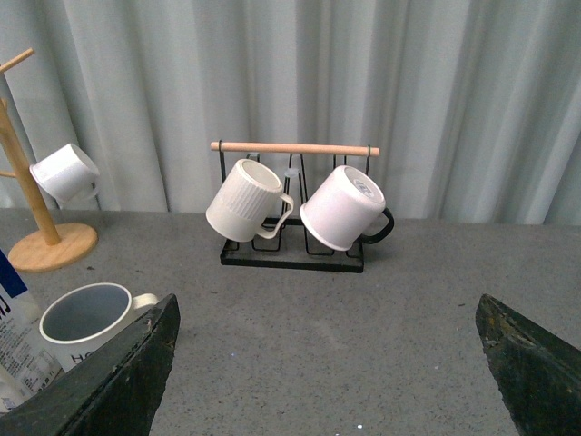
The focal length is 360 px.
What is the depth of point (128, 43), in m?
0.566
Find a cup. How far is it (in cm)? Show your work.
Position in the image: (251, 190)
Endpoints: (230, 238), (273, 172)
Apparent size = √((273 - 230)² + (238 - 172)²) = 79 px
True size ≈ 11.5 cm
Distance from the camera = focal length × true size / apparent size = 360 × 11.5 / 79 = 52.4 cm
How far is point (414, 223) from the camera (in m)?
0.692
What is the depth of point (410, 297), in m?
0.511
